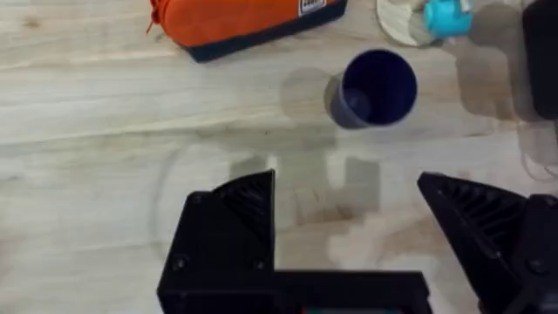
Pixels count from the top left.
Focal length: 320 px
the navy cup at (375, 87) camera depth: 38.1 cm
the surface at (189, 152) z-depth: 40.2 cm
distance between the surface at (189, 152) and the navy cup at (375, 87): 24.2 cm
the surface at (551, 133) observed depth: 42.7 cm
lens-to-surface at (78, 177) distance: 39.3 cm
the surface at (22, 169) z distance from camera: 39.1 cm
